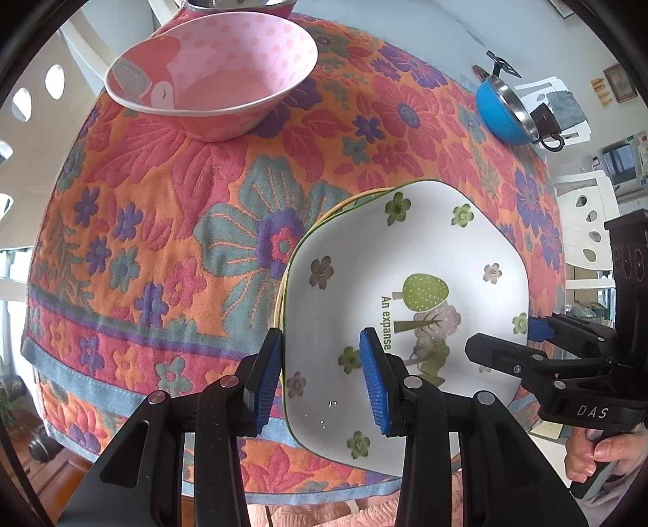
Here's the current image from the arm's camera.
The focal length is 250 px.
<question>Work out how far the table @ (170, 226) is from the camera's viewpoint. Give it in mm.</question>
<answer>146</answer>
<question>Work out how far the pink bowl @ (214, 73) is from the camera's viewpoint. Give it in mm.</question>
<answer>157</answer>
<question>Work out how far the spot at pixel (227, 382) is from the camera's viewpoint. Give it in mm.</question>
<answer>75</answer>
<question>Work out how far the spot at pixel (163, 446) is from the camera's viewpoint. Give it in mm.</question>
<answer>46</answer>
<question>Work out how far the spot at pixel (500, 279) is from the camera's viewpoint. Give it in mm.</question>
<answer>151</answer>
